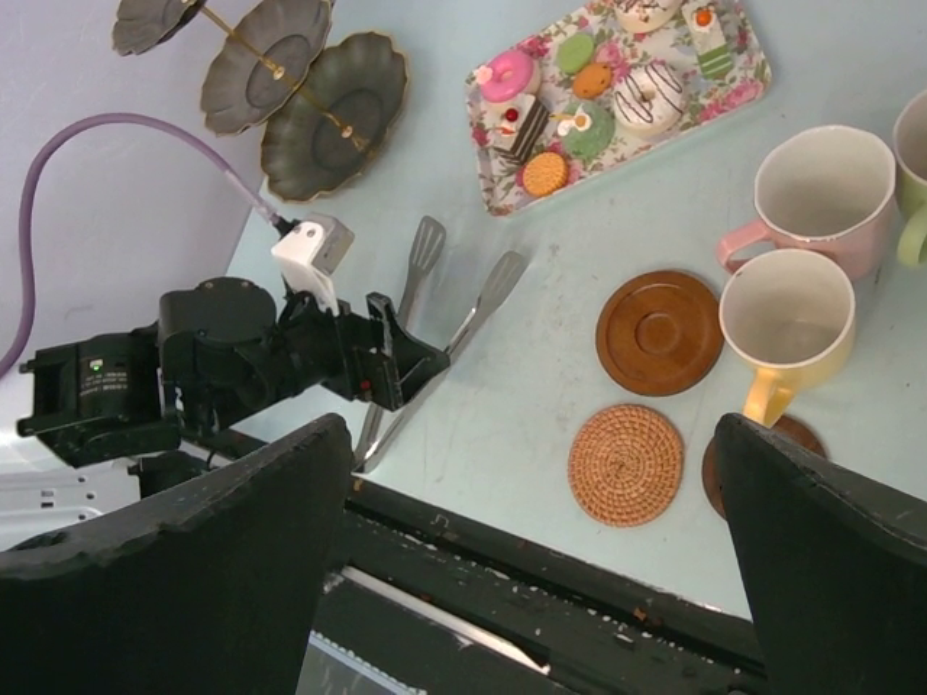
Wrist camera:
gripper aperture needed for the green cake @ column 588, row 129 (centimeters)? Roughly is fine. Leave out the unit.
5
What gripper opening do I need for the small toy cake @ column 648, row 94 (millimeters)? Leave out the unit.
64
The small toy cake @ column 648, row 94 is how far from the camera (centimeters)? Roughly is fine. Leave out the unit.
58
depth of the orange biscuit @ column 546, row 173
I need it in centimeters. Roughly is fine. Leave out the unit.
63
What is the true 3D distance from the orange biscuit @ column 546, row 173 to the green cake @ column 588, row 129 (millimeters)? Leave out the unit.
60
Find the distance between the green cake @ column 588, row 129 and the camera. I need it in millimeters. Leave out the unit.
598
